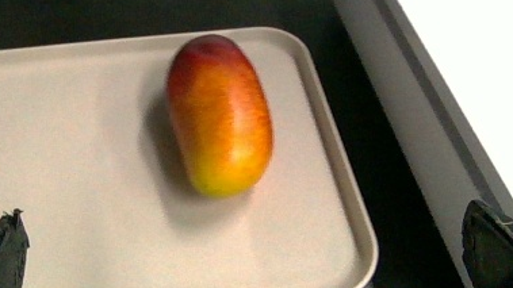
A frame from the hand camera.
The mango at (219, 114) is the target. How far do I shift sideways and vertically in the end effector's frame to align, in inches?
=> The alignment correction needed for the mango at (219, 114) in the gripper's own frame is 0.3in to the right and 3.8in down.
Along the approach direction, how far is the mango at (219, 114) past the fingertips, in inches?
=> The forward offset of the mango at (219, 114) from the gripper's fingertips along the tool axis is 7.4in.
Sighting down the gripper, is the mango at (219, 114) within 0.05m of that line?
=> No
